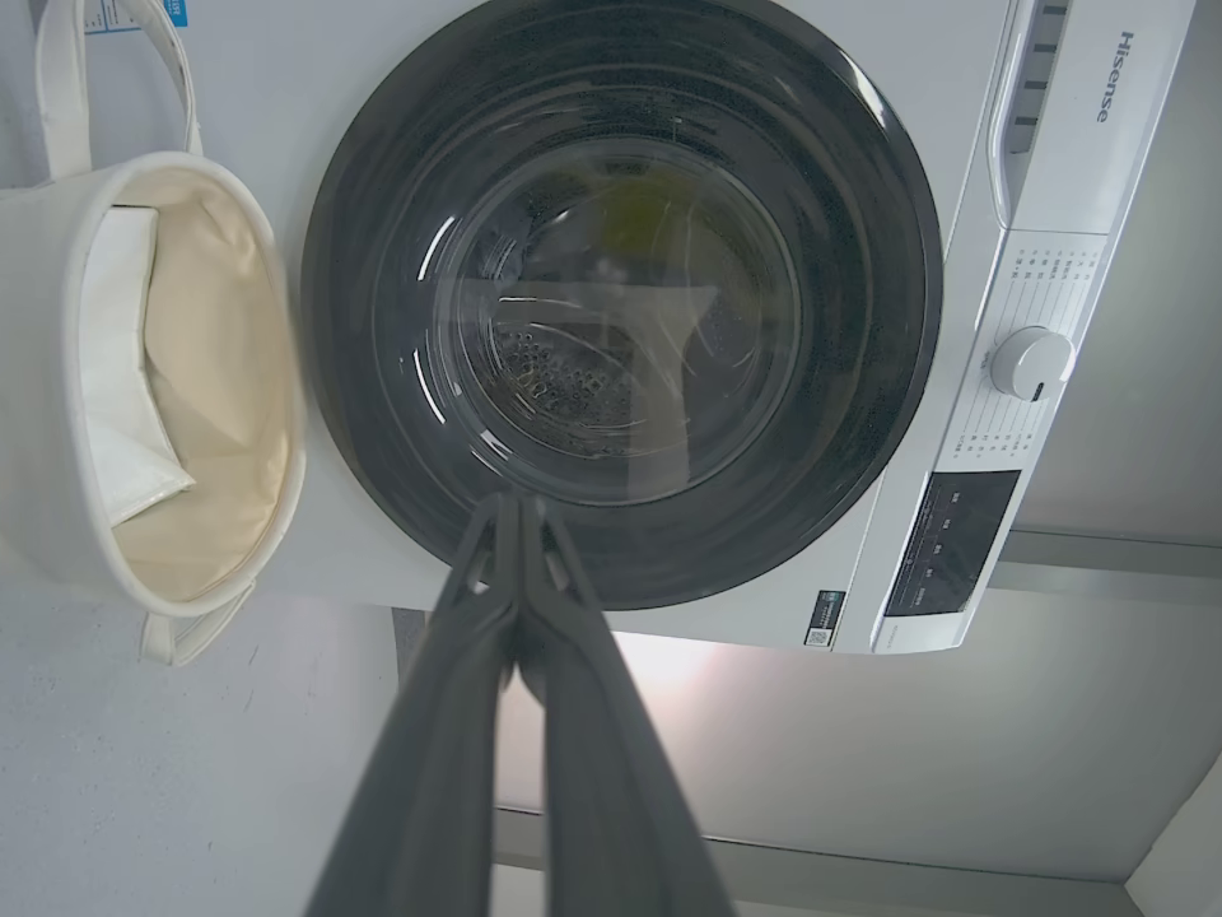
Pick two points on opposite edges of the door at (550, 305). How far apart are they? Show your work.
Real span: about 47.2 cm
Opposite edges: (303, 305), (940, 305)
Span in the image = 940 - 303 = 637 px
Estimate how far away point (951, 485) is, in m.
0.521
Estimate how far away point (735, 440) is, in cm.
53.6
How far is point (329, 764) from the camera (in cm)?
117.1
